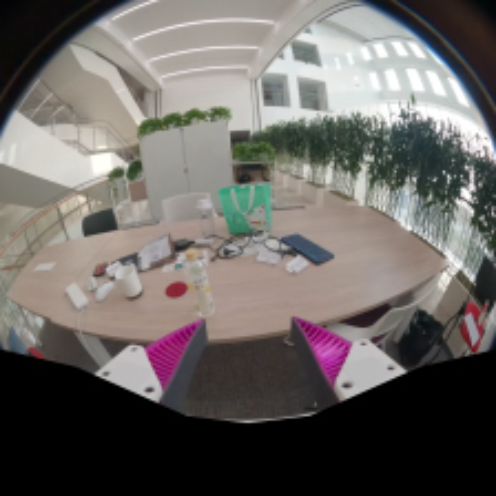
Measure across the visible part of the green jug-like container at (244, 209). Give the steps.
Physical size: about 26.2 cm
Edge pixels: (222, 209), (271, 209)
Apparent size = 271 - 222 = 49 px
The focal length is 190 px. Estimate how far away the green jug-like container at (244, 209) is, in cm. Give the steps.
Distance = focal length * physical size / apparent size = 190 * 26.2 / 49 = 101.6 cm
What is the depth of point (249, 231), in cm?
106.1
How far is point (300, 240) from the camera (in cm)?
94.8
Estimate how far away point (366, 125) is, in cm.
204.0
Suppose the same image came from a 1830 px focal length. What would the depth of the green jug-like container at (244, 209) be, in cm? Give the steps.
Distance = focal length * physical size / apparent size = 1830 * 26.2 / 49 = 978.5 cm
